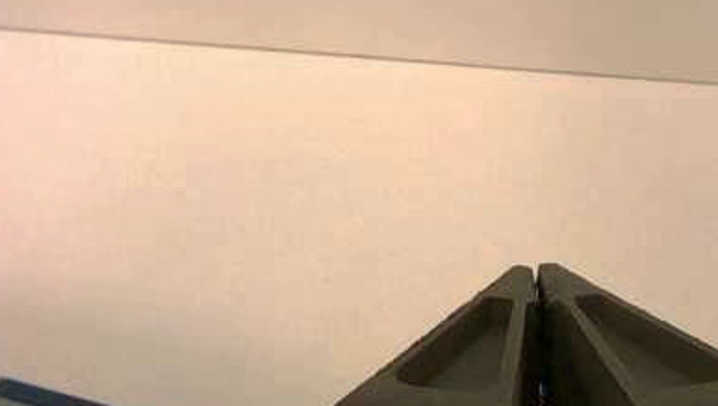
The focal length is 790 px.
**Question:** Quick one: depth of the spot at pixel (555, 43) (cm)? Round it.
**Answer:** Close to 66 cm.

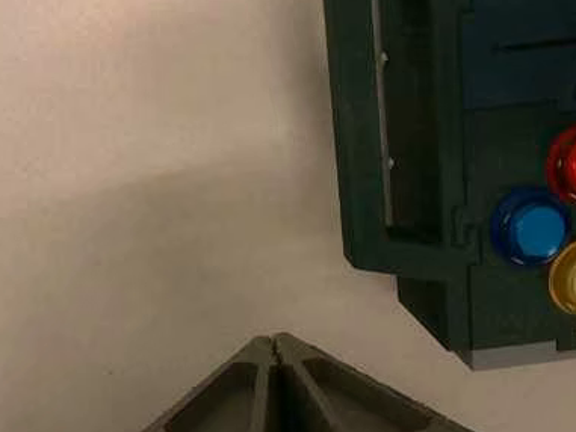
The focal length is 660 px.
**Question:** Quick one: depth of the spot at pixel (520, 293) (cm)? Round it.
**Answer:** Close to 28 cm.

